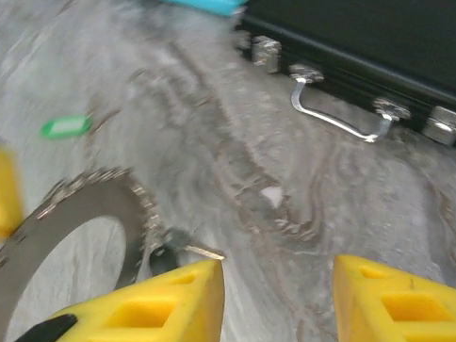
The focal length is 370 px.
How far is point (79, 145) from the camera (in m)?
0.357
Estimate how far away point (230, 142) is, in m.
0.364
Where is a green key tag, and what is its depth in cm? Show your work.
Position in the image: (73, 125)
Opposite edges: (40, 130), (91, 124)
Size in the image = sqrt((91 - 40)**2 + (130 - 124)**2) = 51 px
Actual size ~ 5.0 cm
Depth = focal length * actual size / size in the image = 370 * 5.0 / 51 = 36.3 cm
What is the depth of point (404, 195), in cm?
33.3
